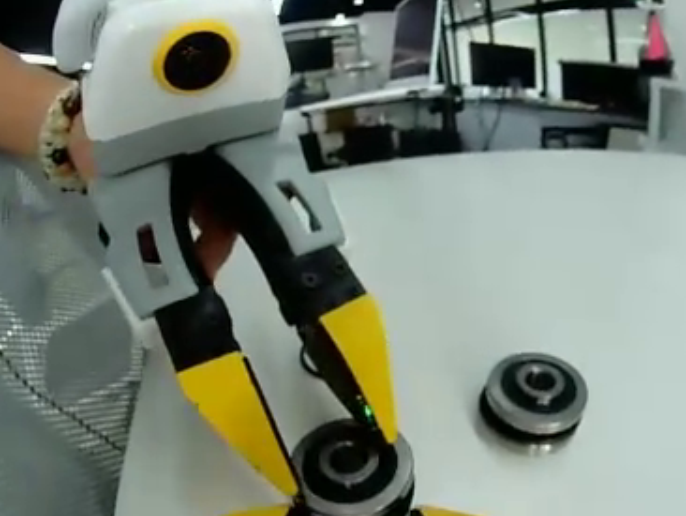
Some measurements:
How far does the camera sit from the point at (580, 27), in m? 2.714 metres.
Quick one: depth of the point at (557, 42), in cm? 304.4 centimetres.
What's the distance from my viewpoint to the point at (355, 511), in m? 0.102 metres.
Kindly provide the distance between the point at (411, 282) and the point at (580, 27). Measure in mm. 3906 millimetres.
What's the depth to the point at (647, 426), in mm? 122 millimetres.
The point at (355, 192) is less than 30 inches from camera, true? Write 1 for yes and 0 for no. 1
